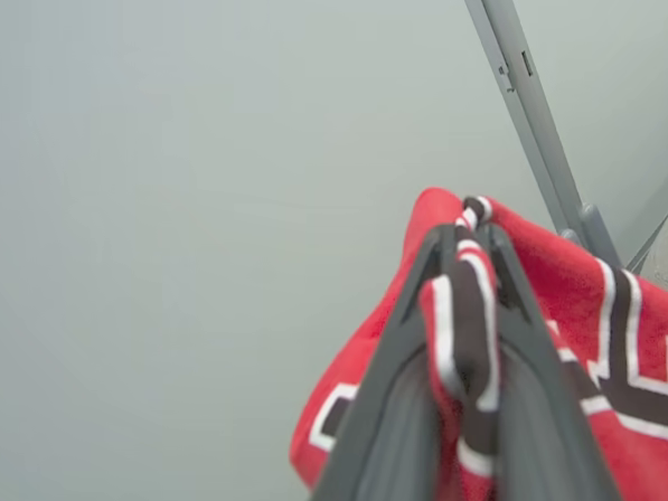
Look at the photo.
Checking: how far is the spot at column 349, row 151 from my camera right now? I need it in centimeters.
58.1 centimeters from the camera.
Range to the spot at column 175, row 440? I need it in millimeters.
Looks like 533 millimeters.
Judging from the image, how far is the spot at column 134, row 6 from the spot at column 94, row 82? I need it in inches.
It comes to 2.7 inches.
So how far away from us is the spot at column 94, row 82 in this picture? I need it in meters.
0.454 meters.
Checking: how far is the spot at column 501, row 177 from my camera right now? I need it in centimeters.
Roughly 70.1 centimeters from the viewpoint.
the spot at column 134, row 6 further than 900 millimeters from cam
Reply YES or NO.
NO
